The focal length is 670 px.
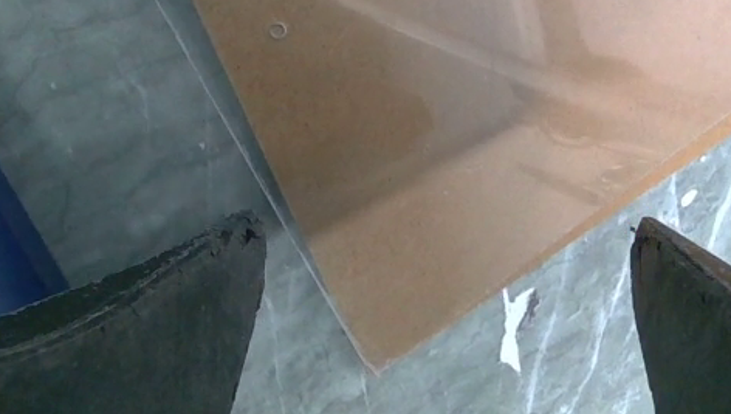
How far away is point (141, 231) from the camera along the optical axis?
155mm

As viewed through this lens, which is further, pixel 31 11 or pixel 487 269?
pixel 487 269

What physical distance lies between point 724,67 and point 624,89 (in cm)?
4.7

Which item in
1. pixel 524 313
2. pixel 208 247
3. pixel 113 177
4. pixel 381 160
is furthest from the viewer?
pixel 524 313

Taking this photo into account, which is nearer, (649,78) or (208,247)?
(208,247)

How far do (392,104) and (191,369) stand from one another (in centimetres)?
7.8

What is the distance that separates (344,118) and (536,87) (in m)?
0.057

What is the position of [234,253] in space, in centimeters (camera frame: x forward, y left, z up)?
(13.6, 2.5, -0.9)

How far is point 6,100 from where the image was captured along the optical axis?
0.135 metres

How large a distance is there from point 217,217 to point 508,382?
4.77 inches

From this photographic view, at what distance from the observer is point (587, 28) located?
0.180 meters

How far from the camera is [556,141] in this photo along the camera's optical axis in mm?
192

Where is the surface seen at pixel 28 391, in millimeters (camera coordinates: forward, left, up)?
(79, 35, -19)

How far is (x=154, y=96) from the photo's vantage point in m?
0.145

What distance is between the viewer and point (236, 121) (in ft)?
0.504

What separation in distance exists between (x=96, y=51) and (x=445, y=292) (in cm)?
11.2

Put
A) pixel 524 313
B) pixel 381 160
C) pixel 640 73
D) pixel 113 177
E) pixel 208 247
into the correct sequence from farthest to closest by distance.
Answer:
pixel 524 313, pixel 640 73, pixel 381 160, pixel 113 177, pixel 208 247

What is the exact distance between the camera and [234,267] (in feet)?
0.448

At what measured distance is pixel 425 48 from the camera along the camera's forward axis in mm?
162

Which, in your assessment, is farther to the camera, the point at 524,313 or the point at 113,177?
the point at 524,313

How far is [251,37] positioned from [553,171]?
9.9cm

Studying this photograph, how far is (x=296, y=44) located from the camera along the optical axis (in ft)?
0.495

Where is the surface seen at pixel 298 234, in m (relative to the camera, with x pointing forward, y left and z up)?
(0.171, 0.016, -0.007)
